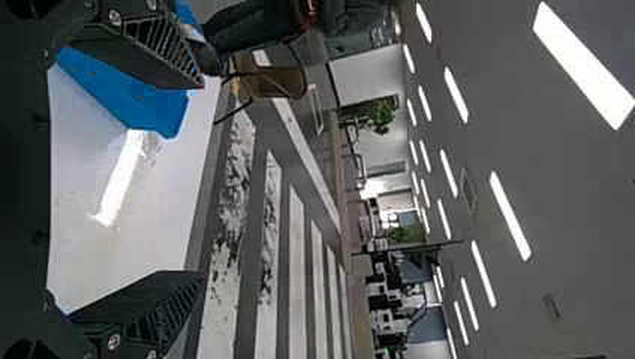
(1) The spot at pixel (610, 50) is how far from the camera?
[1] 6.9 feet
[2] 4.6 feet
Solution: 1
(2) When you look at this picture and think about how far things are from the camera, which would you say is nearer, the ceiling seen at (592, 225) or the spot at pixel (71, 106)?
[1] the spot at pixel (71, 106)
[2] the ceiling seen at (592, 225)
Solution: 1
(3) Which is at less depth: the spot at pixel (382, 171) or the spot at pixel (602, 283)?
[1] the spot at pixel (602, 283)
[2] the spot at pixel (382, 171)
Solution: 1
